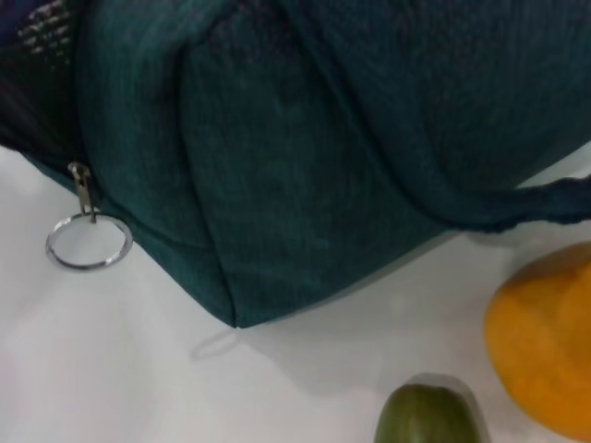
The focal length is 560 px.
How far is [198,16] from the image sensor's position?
0.112 m

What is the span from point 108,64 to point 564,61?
110 mm

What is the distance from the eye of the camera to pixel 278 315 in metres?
0.219

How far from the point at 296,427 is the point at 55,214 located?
6.13 inches

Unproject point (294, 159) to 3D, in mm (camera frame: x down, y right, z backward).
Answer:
(-16, -2, -136)

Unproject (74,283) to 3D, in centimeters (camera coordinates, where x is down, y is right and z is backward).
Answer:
(2.9, -10.7, -26.5)

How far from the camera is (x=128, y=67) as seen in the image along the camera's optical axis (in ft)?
0.404

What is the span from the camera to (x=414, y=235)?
0.194m

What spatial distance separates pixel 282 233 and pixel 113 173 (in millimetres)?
51

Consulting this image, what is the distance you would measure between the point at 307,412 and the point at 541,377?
9.4 centimetres

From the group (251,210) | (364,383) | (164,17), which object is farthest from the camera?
(364,383)

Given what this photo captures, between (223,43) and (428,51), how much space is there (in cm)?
4.3

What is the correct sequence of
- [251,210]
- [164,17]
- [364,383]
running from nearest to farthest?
[164,17] < [251,210] < [364,383]

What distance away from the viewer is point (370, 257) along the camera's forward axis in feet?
0.633

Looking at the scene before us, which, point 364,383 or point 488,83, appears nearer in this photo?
point 488,83

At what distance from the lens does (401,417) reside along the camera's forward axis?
207 millimetres

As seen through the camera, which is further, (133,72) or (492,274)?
(492,274)

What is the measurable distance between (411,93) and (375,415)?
15.5 centimetres

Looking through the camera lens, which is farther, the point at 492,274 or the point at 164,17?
the point at 492,274

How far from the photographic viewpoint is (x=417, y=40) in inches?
4.63

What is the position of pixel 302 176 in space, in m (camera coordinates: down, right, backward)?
(-0.012, 0.000, -0.141)

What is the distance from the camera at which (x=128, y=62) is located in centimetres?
12.3

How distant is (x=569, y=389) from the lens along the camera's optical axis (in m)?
0.185
